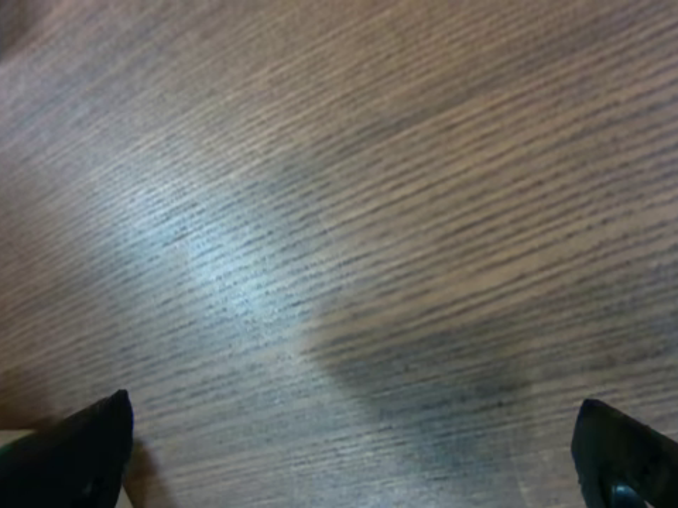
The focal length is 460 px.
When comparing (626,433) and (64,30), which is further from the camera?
(64,30)

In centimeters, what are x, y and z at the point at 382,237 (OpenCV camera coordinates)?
(1.2, -0.4, 12.4)

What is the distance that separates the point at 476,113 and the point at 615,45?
0.033 metres

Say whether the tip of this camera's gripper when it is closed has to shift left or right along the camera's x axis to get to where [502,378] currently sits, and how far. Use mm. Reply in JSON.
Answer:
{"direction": "right", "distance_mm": 39}

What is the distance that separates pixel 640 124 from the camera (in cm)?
10.0

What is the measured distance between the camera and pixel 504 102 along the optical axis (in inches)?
4.33

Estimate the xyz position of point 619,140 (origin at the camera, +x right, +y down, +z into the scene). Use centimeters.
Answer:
(6.4, -2.6, 10.2)

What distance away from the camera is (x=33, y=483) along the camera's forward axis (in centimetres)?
6.8

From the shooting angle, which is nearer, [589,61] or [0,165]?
[589,61]

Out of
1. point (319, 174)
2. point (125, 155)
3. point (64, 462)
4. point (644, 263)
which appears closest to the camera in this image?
point (64, 462)

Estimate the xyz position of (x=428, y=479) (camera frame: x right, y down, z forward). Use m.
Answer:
(0.025, 0.062, 0.124)

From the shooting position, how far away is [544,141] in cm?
10.7

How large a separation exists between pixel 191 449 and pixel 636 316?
13.5 cm

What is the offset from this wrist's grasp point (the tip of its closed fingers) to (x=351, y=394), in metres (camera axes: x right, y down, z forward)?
(0.001, 0.005, 0.035)

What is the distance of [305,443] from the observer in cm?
13.6

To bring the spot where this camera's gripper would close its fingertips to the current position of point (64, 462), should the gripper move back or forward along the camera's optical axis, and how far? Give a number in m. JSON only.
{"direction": "back", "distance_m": 0.020}

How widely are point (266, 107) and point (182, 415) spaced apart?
0.330 feet

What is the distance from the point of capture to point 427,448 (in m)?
0.123

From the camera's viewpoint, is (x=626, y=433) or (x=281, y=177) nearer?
(x=626, y=433)

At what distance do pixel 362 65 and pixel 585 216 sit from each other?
0.223ft

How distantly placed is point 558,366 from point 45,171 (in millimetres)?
174

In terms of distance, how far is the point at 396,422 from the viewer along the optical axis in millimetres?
126

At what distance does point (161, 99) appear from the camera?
14.3 centimetres

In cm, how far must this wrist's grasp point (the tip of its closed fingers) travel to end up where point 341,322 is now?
3.7

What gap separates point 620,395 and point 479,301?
0.129 feet

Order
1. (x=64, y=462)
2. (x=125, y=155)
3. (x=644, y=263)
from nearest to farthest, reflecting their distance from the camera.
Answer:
1. (x=64, y=462)
2. (x=644, y=263)
3. (x=125, y=155)

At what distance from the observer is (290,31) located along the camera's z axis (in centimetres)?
12.7
